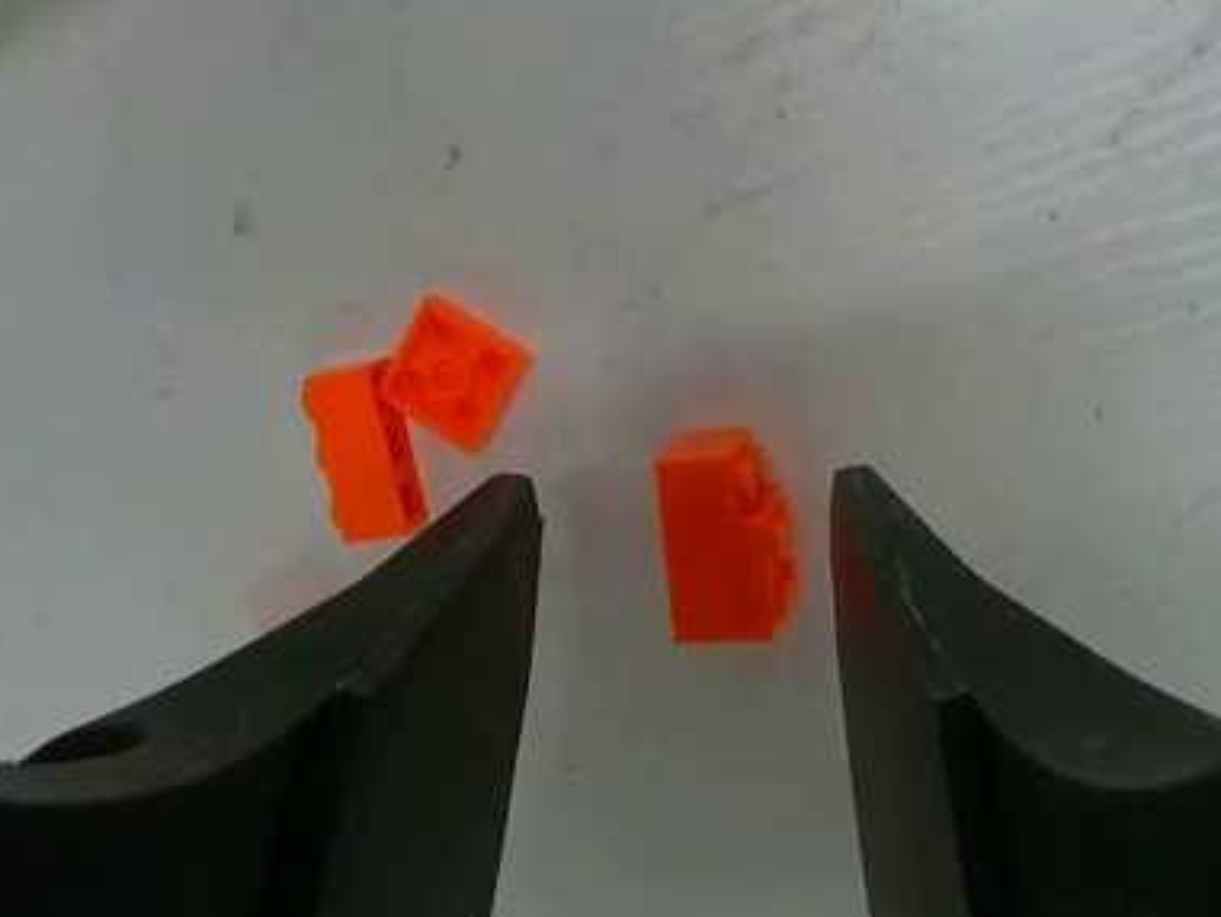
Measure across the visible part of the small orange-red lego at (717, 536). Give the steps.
Real size ≈ 1.6 cm
Opposite edges: (665, 542), (793, 529)
Size in the image = √((793 − 665)² + (542 − 529)²) = 129 px
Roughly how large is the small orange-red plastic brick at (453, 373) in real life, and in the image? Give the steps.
Real size ≈ 1.7 cm
Opposite edges: (402, 344), (507, 404)
Size in the image = √((507 − 402)² + (404 − 344)²) = 121 px
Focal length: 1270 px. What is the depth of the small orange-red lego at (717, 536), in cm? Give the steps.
Distance from the camera = focal length × real size / size in the image = 1270 × 1.6 / 129 = 15.8 cm
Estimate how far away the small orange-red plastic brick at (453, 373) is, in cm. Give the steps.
Distance from the camera = focal length × real size / size in the image = 1270 × 1.7 / 121 = 17.8 cm
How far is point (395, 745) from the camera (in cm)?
8.3
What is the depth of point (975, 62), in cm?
15.5
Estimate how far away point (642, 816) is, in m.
0.179
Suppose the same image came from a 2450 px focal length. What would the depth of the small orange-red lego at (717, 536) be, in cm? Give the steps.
Distance from the camera = focal length × real size / size in the image = 2450 × 1.6 / 129 = 30.4 cm
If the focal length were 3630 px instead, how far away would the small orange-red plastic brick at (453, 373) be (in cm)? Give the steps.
Distance from the camera = focal length × real size / size in the image = 3630 × 1.7 / 121 = 51.0 cm
